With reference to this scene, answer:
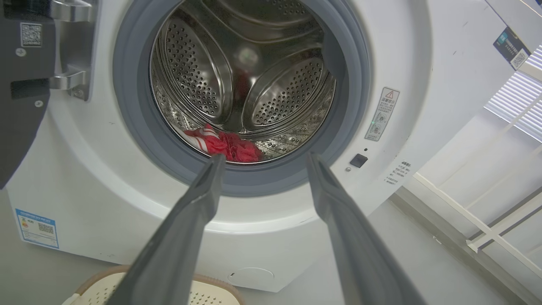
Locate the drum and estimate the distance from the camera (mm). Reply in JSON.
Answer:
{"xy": [243, 62], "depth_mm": 621}

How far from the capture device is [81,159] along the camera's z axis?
0.980ft

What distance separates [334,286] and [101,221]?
27.68 inches

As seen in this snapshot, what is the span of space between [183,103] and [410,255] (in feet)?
4.322

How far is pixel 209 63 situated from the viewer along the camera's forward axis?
62.1cm

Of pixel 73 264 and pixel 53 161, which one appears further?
pixel 73 264

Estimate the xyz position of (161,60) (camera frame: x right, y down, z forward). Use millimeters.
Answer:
(-315, -255, 607)

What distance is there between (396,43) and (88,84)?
39.1cm

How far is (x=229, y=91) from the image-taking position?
26.25 inches

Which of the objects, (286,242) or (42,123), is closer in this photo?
(42,123)

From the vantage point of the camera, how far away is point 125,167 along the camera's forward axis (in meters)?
0.333

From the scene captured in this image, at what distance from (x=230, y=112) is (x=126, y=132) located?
425mm

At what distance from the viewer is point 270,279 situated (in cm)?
52.5

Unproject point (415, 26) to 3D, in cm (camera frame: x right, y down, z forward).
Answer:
(17.3, -14.4, 23.9)

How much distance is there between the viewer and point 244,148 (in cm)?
48.9

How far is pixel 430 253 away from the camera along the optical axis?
117.5 cm

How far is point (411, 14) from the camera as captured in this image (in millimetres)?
232

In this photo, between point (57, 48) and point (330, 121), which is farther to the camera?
point (330, 121)
